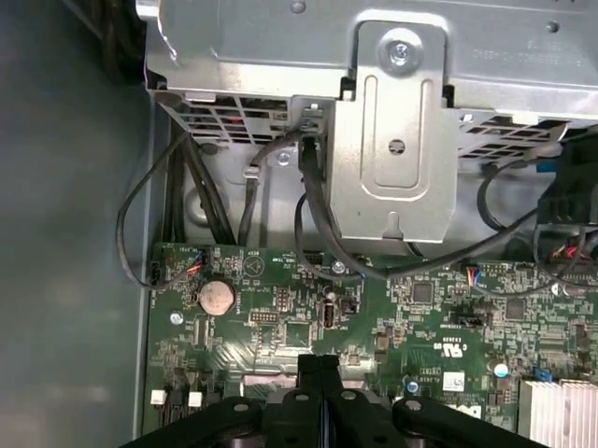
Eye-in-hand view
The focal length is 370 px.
### Depth reading at pixel 61,185? Tell me briefly.
The camera is 5.2 in from pixel 61,185.

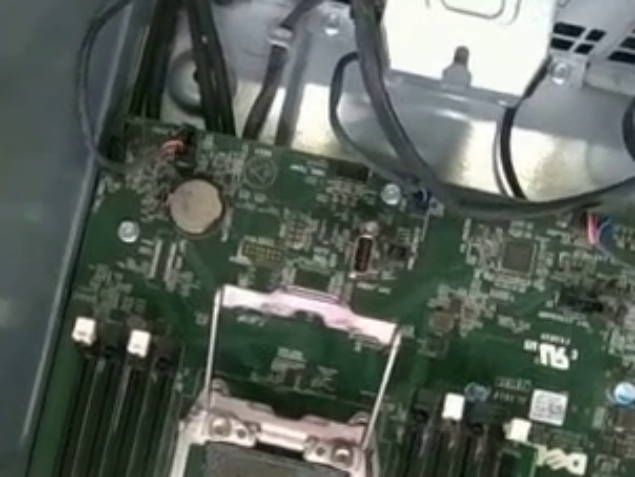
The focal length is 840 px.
### Depth reading at pixel 64,95? Tell me briefly.
The camera is 10.9 in from pixel 64,95.

